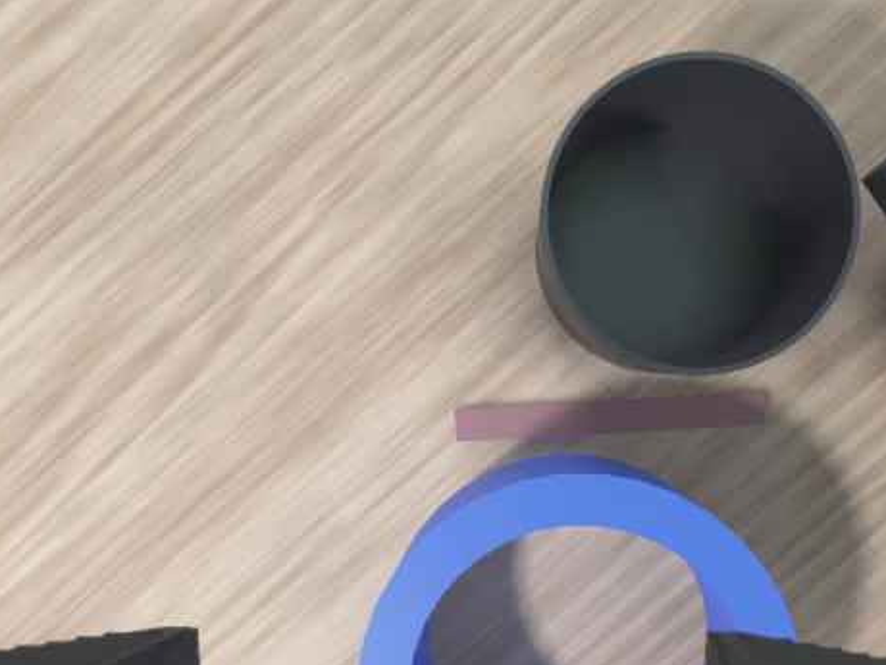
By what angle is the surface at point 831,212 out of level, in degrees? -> 90
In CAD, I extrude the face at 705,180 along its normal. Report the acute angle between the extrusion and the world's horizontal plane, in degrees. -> 90
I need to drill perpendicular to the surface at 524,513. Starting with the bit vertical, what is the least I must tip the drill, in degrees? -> 0
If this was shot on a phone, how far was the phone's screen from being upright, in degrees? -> 85
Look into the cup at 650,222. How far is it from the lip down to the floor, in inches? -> 2
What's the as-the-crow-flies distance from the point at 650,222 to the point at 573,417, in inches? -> 2
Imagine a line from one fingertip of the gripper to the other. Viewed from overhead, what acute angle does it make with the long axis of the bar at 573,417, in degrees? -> 4
